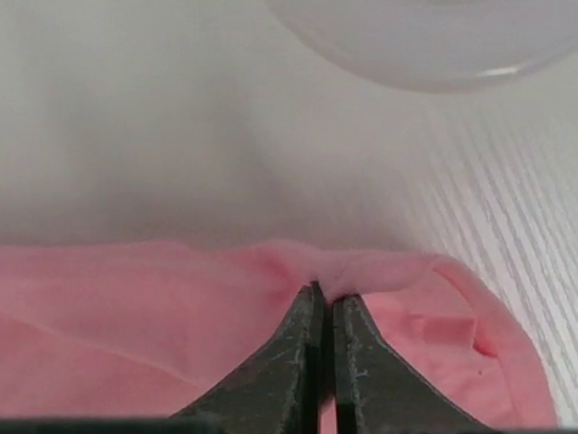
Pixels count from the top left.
depth check: the spot at <562, 215> vs the spot at <359, 421>, which is farther
The spot at <562, 215>

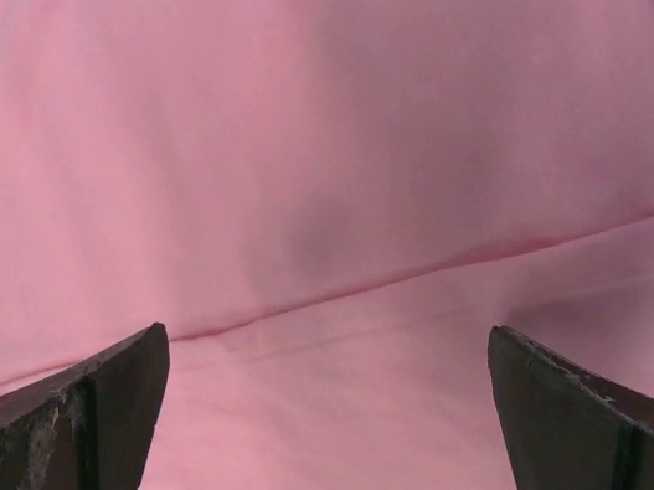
depth check: the spot at <557, 166> vs the spot at <287, 262>, which is farther
The spot at <287, 262>

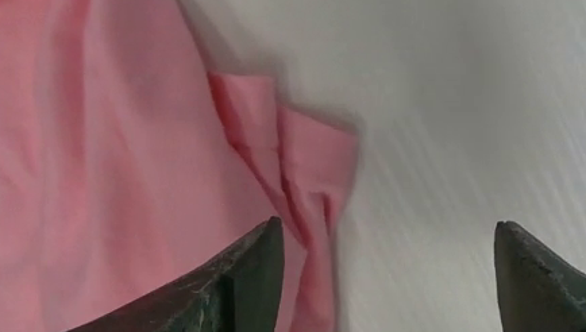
depth check: the spot at <521, 114> vs the spot at <205, 288>, which is farther
The spot at <521, 114>

